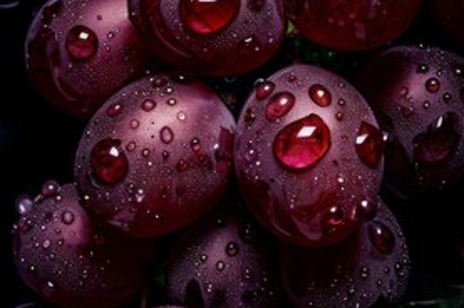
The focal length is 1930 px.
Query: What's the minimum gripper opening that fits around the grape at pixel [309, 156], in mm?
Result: The grape at pixel [309, 156]: about 20 mm.
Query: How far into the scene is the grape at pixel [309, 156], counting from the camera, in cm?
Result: 25.3 cm or so.
